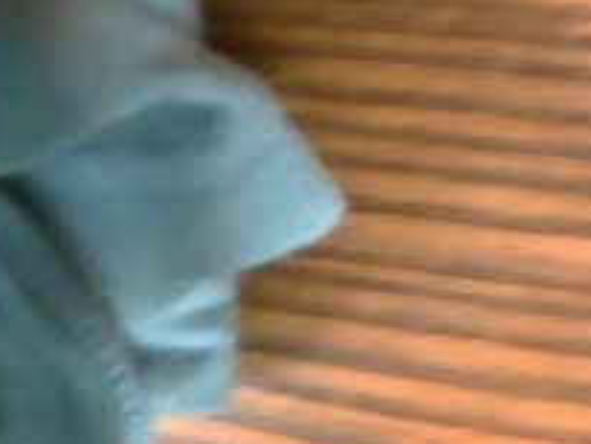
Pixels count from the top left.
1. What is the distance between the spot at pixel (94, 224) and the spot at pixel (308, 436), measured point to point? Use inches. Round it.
around 2 in
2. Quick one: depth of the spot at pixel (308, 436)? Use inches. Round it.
around 6 in
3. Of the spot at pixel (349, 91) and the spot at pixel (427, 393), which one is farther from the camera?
the spot at pixel (427, 393)
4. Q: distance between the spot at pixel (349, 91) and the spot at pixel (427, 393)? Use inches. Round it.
around 2 in
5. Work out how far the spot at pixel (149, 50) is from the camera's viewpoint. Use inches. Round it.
around 4 in
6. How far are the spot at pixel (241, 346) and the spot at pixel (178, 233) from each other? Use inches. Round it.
around 1 in
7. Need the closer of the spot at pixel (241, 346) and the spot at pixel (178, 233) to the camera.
the spot at pixel (178, 233)
